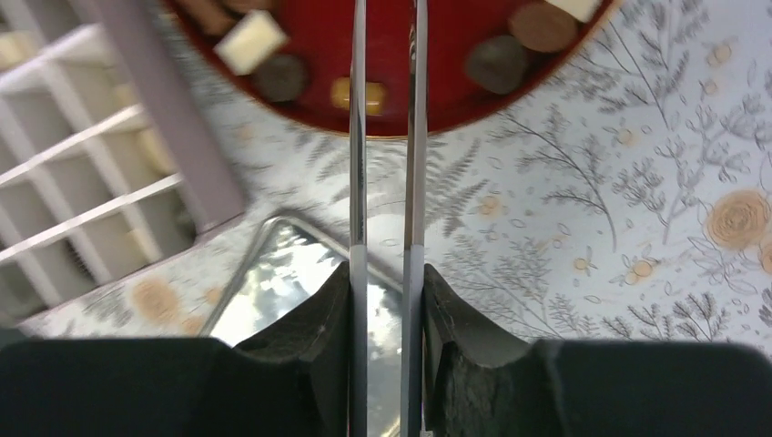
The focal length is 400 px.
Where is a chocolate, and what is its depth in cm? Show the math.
Pixel: (497, 59)
Edge pixels: (478, 85), (519, 44)
Apparent span = √((519 - 478)² + (85 - 44)²) = 58 px
Real span ≈ 3.1 cm
Depth = focal length × real span / apparent span = 400 × 3.1 / 58 = 21.4 cm
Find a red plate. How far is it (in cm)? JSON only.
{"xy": [314, 20], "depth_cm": 24.8}
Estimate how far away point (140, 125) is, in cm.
25.0
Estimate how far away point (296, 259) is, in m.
0.294
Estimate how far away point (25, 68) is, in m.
0.227
